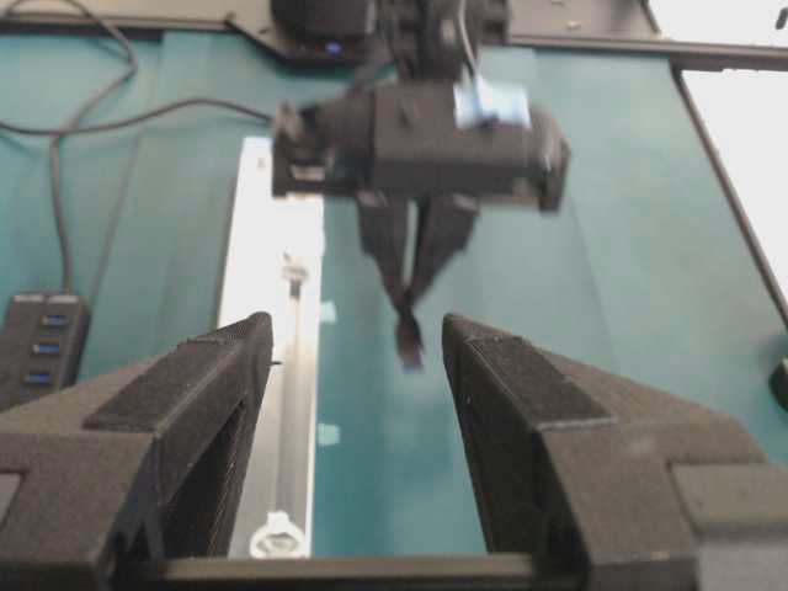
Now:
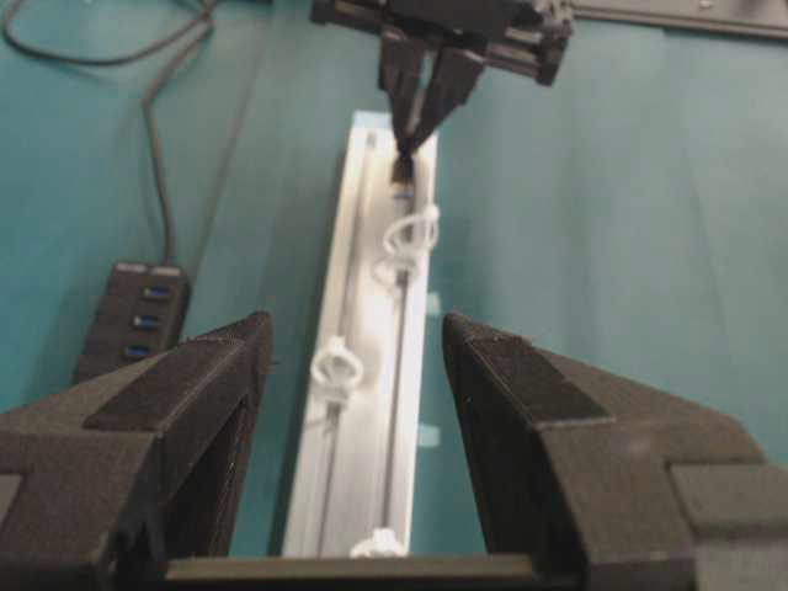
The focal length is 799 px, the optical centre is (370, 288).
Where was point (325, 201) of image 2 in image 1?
[220, 224]
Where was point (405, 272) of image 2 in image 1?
[298, 282]
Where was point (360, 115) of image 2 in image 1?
[249, 140]
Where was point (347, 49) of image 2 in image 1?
[237, 83]
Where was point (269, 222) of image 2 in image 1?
[166, 247]
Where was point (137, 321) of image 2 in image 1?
[36, 349]
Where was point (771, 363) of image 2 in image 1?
[646, 342]
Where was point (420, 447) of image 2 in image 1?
[320, 444]
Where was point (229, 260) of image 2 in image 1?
[128, 285]
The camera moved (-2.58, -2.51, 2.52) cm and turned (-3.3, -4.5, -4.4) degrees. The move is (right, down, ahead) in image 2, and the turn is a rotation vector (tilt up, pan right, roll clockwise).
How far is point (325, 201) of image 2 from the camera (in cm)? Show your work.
Match in image 1: (220, 224)
Lens distortion: small
With the camera's turn undone = (220, 224) rotated by (3.3, 4.5, 4.4) degrees = (290, 170)
Shift in x = 290 - 325 = -35 px
Pixels from centre = 290 - 370 = -80 px
Depth = (focal length * move right - pixels from centre * move ahead) / shift = (799 * (-2.58) - (-80) * 2.52) / (-35) = (-2061.42 - (-201.6)) / (-35) = -1859.82 / (-35) = 53.1 cm
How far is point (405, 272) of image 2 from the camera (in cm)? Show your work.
Match in image 1: (298, 282)
Lens distortion: small
With the camera's turn undone = (298, 282) rotated by (3.3, 4.5, 4.4) degrees = (363, 233)
Shift in x = 363 - 405 = -42 px
Pixels from centre = 363 - 370 = -7 px
Depth = (focal length * move right - pixels from centre * move ahead) / shift = (799 * (-2.58) - (-7) * 2.52) / (-42) = (-2061.42 - (-17.64)) / (-42) = -2043.78 / (-42) = 48.7 cm
